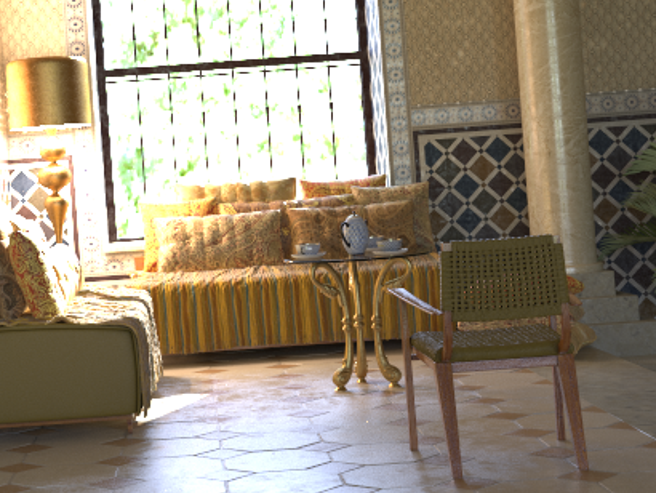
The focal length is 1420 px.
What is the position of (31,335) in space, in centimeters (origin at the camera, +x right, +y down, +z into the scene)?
(-190, 57, 897)

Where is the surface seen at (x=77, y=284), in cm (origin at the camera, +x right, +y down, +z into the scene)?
(-192, 29, 1079)

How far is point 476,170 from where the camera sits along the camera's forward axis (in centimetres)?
1391

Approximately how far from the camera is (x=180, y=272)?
12780mm

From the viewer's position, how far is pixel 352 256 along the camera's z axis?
10350 millimetres

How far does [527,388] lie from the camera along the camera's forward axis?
33.4ft

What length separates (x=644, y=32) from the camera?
45.9 ft

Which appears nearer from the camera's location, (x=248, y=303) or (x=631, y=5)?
(x=248, y=303)

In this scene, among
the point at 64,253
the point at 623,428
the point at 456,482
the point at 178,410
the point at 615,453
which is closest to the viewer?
the point at 456,482

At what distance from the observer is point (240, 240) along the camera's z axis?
1291cm

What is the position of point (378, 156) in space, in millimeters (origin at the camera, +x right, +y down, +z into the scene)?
(502, -922, 14517)

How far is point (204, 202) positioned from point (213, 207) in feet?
0.33

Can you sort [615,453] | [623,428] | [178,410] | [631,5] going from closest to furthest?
[615,453] → [623,428] → [178,410] → [631,5]

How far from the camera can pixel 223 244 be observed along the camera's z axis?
42.3ft

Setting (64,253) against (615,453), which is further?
(64,253)

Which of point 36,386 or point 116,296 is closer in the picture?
point 36,386

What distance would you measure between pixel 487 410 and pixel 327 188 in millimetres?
4657

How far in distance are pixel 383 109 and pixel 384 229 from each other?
4.79 feet

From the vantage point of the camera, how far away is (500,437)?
8.43m

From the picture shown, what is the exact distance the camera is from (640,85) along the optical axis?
14.0 m

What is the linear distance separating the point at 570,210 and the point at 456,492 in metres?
6.35

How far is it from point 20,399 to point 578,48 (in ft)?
21.4

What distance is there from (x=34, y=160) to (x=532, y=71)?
4745mm
